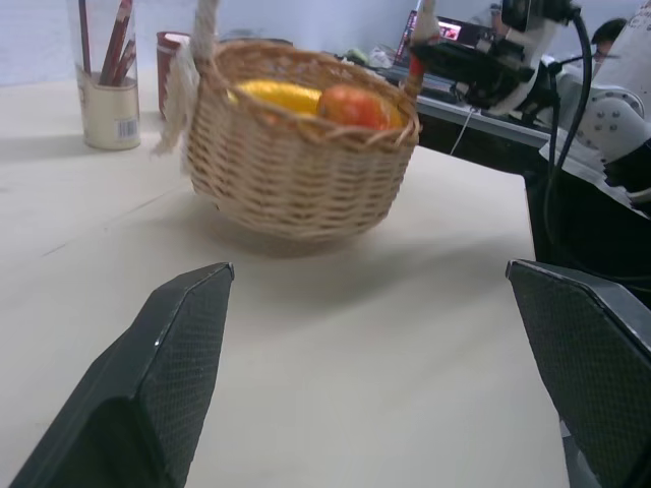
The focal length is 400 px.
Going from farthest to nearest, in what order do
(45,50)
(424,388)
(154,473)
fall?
(45,50), (424,388), (154,473)

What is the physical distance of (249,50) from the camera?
0.360 metres

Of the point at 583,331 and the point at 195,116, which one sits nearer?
the point at 583,331

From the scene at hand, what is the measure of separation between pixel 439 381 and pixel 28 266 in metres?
0.278

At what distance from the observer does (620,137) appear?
1.164ft

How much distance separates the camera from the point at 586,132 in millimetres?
363

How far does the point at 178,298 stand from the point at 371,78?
0.369 m

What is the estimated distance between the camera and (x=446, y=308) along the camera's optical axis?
31.7cm

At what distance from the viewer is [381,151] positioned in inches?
10.87

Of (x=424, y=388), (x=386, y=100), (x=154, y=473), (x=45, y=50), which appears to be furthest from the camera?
(x=45, y=50)

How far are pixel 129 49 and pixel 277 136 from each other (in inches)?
11.08

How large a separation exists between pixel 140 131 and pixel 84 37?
0.114 metres

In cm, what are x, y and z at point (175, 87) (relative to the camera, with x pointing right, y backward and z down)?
(-10.6, -28.3, -11.2)

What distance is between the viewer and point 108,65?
1.367 ft

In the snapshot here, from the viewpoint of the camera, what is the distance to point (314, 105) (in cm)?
38.3

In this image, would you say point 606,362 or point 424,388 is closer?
point 606,362

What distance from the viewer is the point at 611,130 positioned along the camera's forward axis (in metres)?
0.353

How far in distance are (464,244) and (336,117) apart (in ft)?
0.613

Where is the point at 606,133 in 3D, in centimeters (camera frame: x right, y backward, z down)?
(25.3, -35.6, -10.1)

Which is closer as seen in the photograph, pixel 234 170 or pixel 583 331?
pixel 583 331

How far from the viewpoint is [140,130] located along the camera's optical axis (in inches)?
19.30

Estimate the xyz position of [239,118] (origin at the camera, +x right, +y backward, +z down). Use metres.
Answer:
(-0.055, -0.256, -0.081)

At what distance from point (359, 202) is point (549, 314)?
220 mm
